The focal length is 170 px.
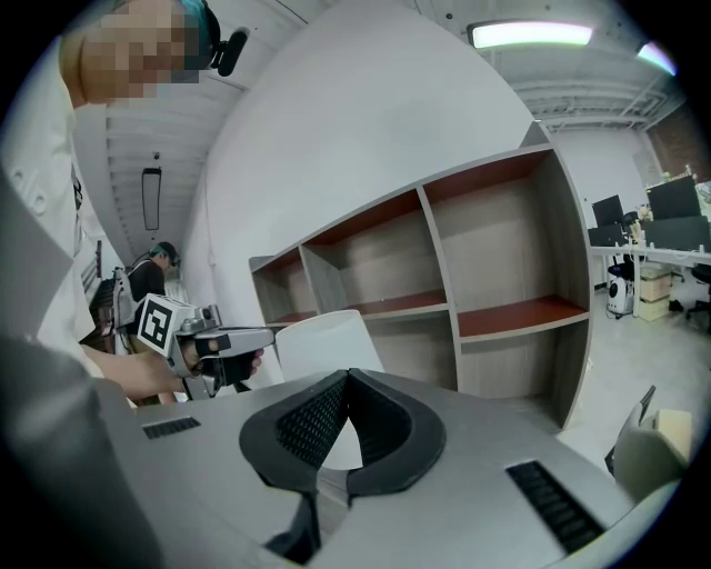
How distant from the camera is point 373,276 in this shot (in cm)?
48.1

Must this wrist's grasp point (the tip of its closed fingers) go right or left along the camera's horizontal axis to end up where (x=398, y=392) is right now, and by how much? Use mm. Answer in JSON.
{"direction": "right", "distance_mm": 29}

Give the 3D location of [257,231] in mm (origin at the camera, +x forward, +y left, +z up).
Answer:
(761, 483, 266)

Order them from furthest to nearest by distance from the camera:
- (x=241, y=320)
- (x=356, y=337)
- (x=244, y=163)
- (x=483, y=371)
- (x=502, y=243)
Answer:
(x=241, y=320)
(x=244, y=163)
(x=483, y=371)
(x=502, y=243)
(x=356, y=337)

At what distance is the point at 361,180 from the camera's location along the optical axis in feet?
1.444

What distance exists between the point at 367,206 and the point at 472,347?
0.421m

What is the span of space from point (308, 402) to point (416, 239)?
0.413 meters

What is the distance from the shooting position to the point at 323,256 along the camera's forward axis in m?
0.493

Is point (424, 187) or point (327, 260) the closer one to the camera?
point (424, 187)

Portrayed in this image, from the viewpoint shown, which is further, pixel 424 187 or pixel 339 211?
pixel 339 211

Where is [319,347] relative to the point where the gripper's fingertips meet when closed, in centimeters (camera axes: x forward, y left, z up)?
(5.8, 2.8, -1.1)

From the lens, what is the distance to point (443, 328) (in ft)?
1.303

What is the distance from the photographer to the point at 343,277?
21.09 inches

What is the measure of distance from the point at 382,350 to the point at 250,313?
2.875 ft

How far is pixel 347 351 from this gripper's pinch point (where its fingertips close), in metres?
0.070

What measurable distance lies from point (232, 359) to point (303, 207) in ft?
1.754

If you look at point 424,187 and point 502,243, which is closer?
point 424,187

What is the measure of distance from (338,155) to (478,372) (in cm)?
75.9

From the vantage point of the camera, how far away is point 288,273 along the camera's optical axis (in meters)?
0.672

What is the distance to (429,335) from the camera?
16.55 inches

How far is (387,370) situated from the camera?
20.09 inches

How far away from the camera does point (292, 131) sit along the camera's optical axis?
53.8 cm

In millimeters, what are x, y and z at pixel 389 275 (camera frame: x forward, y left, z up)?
(455, -99, 26)

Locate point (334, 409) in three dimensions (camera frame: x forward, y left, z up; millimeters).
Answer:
(86, 11, -74)

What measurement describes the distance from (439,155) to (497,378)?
1.925ft

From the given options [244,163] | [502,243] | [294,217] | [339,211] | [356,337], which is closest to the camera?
[356,337]

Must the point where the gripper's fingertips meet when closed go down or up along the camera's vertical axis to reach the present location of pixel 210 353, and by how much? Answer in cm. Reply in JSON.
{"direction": "down", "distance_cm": 3.6}
